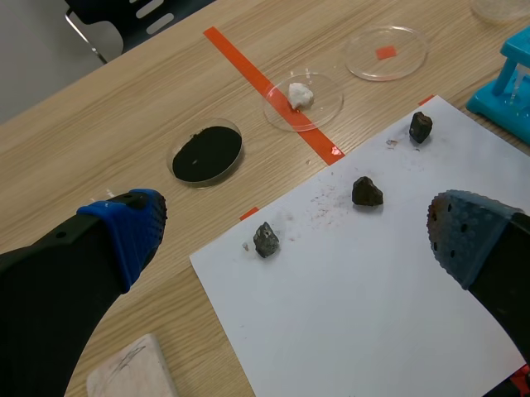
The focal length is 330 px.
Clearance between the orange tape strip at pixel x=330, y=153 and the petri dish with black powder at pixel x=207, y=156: 50 mm
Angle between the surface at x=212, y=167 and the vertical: 87 deg
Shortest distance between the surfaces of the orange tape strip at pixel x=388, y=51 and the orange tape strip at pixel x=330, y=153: 116 mm
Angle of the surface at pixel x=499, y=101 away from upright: 86 deg
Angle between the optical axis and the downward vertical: 34 deg
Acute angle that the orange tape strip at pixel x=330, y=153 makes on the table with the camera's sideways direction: 60 deg
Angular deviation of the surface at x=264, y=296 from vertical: 90 deg
